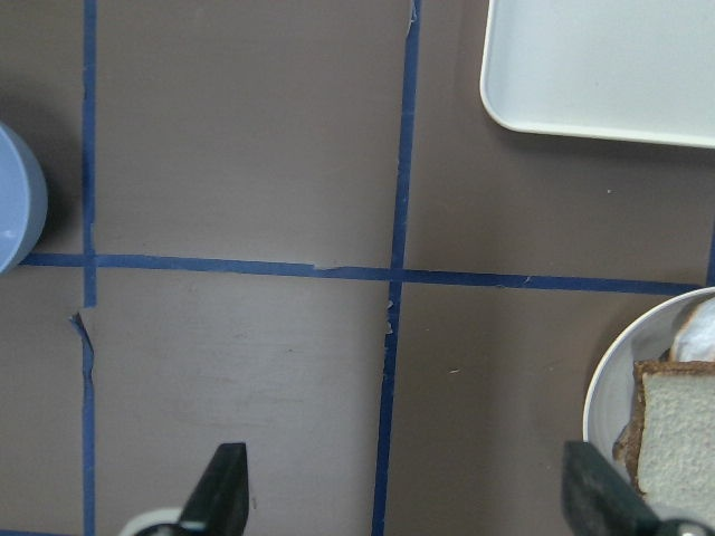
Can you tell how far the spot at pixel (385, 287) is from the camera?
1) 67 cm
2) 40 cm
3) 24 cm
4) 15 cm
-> 2
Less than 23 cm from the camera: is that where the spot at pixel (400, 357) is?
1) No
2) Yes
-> 1
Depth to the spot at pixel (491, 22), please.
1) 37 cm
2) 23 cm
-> 1
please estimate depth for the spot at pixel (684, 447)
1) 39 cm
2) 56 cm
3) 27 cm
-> 1
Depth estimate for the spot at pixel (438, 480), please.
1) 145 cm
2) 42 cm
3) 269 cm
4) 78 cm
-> 2
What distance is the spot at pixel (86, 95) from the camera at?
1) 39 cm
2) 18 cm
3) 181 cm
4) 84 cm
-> 1
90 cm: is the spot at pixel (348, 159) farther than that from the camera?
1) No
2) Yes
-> 1
